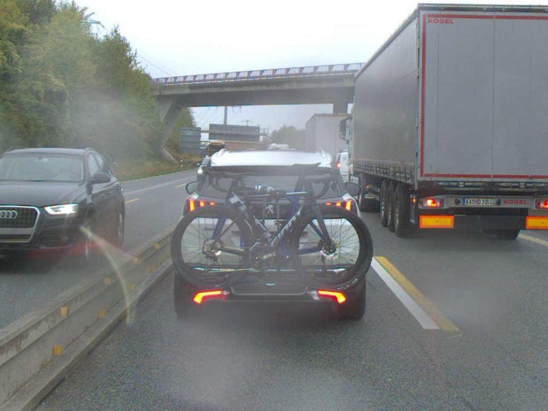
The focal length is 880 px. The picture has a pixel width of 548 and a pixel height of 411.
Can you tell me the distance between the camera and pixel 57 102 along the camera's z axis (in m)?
47.5

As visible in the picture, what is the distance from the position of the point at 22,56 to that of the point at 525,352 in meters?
44.5

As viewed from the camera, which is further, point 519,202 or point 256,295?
point 519,202

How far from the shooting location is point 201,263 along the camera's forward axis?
7417 mm

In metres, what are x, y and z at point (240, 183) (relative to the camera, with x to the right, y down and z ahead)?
(-0.28, -0.17, 7.39)

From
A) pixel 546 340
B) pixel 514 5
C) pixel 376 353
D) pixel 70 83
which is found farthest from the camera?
pixel 70 83

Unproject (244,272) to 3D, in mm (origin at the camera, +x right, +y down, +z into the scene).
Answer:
(-234, 509, 7161)

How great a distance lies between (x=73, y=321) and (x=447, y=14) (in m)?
9.75

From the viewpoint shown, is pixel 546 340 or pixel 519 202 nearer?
pixel 546 340

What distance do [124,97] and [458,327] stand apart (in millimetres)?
68528

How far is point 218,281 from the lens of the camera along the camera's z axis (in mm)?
7167

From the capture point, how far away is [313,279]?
715 cm

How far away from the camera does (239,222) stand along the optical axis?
7167mm

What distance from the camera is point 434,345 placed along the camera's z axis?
729 cm

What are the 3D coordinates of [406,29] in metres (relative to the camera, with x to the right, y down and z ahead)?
(2.50, -3.16, 16.42)

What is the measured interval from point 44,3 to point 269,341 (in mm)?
77631

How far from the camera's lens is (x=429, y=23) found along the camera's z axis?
47.4 ft

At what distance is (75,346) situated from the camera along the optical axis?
654 cm

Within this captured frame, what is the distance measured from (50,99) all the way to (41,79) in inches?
44.9

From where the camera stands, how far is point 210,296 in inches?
280

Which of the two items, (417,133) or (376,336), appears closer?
(376,336)

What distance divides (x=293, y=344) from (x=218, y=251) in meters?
0.92

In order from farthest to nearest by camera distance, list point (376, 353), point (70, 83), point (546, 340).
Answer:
1. point (70, 83)
2. point (546, 340)
3. point (376, 353)
